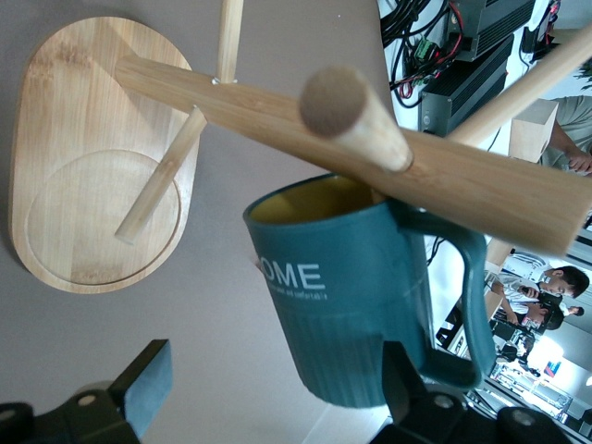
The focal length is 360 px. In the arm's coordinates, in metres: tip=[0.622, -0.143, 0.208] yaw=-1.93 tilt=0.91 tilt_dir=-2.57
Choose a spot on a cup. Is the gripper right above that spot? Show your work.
Cup: pixel (351, 305)
Going straight down, the gripper lands at: (98, 208)
Error right in the image: about 0.022 m
Error up in the image: about 0.036 m (as if seen from straight overhead; perspective puts the point's pixel below the landing spot)
Image right, in the arm's axes = (cos(yaw), sin(yaw)) = (cos(-1.93), sin(-1.93)) = (-0.352, -0.936)
Image up, in the arm's axes = (-sin(yaw), cos(yaw)) = (0.936, -0.352)
Move = error right * image right + error up * image up = 0.022 * (-0.352, -0.936) + 0.036 * (0.936, -0.352) = (0.026, -0.033) m
Target = tip + move = (0.622, -0.143) + (0.026, -0.033) = (0.648, -0.176) m
Length of the move = sqrt(0.026^2 + (-0.033)^2) = 0.042 m
Lined up (within 0.02 m)? 0.042 >= 0.02, so no
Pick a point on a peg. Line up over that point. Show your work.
Peg: pixel (351, 117)
Going straight down, the gripper lands at: (98, 208)
Error right in the image: about -0.017 m (as if seen from straight overhead; perspective puts the point's pixel right of the landing spot)
Error up in the image: about 0.124 m
Image right, in the arm's axes = (cos(yaw), sin(yaw)) = (cos(-1.93), sin(-1.93)) = (-0.352, -0.936)
Image up, in the arm's axes = (-sin(yaw), cos(yaw)) = (0.936, -0.352)
Move = error right * image right + error up * image up = -0.017 * (-0.352, -0.936) + 0.124 * (0.936, -0.352) = (0.122, -0.028) m
Target = tip + move = (0.622, -0.143) + (0.122, -0.028) = (0.744, -0.171) m
Length of the move = sqrt(0.122^2 + (-0.028)^2) = 0.125 m
Lined up already (within 0.02 m)? 0.125 >= 0.02, so no
